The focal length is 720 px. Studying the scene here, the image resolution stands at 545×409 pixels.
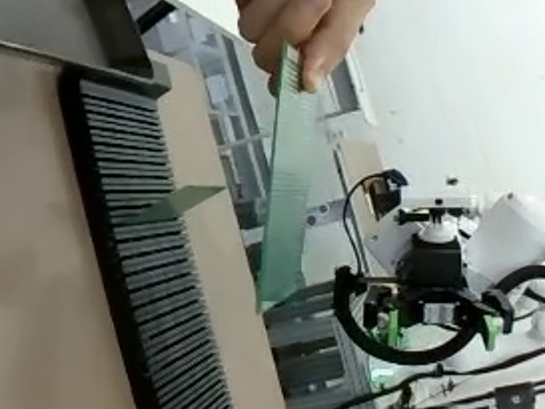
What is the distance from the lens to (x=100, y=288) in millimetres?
640

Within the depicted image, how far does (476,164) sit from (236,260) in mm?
2999

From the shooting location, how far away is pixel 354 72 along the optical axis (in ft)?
11.784

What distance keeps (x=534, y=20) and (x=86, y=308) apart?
355.4 centimetres

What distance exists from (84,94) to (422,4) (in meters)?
3.374

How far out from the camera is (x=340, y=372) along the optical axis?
261.4 cm

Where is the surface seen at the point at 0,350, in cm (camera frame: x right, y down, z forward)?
(-19.2, 10.2, 48.0)

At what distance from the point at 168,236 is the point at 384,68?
323.8 centimetres

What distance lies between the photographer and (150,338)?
667 millimetres

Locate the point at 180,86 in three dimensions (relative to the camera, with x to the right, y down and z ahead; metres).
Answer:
(-0.125, -0.163, 0.980)

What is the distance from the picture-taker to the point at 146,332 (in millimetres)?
664

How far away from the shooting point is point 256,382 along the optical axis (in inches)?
37.82

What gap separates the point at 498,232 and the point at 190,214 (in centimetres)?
38.0

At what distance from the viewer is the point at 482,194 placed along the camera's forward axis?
12.418 ft

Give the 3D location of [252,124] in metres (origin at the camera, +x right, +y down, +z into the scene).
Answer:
(-0.105, -0.431, 3.878)

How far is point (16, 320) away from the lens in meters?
0.509

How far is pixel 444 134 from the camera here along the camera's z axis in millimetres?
3797

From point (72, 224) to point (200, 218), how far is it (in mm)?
304
